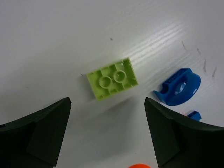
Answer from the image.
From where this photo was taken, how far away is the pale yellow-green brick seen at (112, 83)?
14.6 cm
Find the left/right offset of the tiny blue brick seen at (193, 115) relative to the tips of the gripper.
11.2 cm right
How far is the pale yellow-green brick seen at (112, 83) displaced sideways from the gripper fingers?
0.6 cm right
